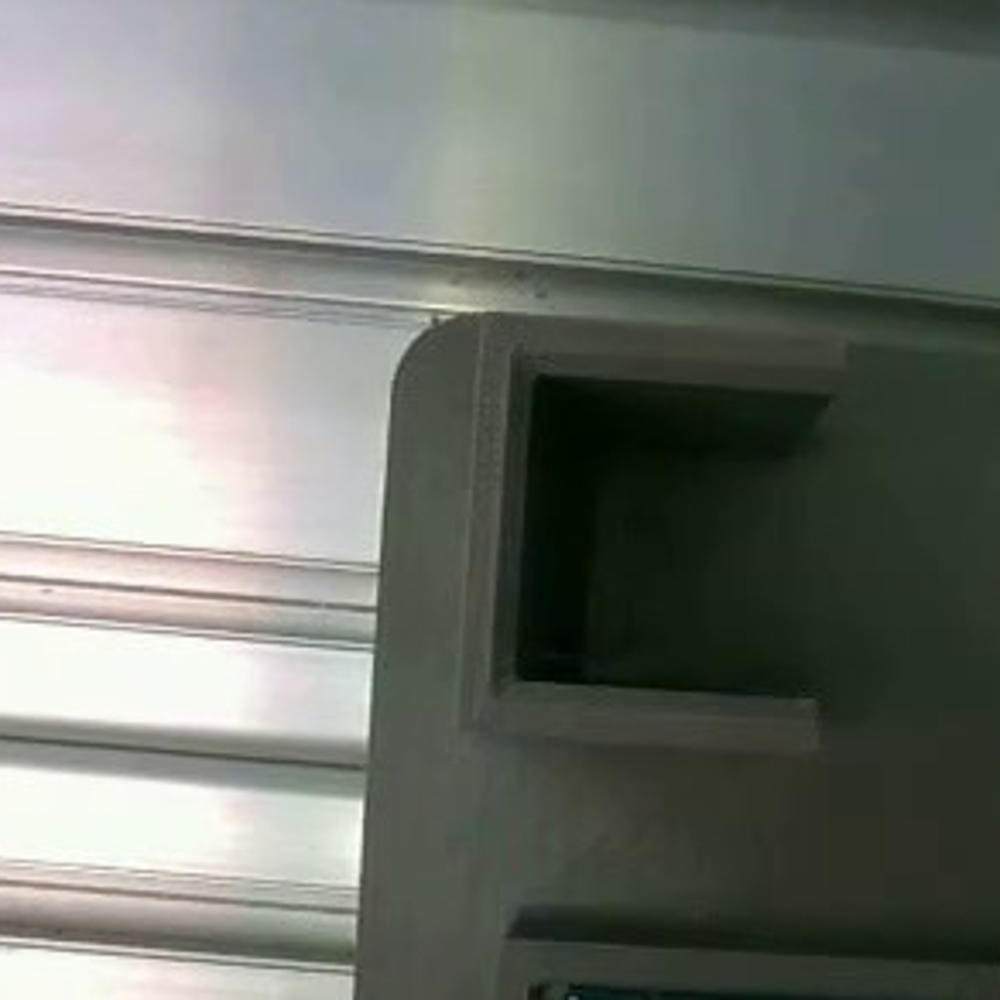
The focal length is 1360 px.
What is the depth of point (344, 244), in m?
0.17
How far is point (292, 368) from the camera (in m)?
0.17
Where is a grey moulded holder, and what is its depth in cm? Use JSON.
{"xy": [631, 440], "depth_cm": 15.5}
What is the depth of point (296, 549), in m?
0.17
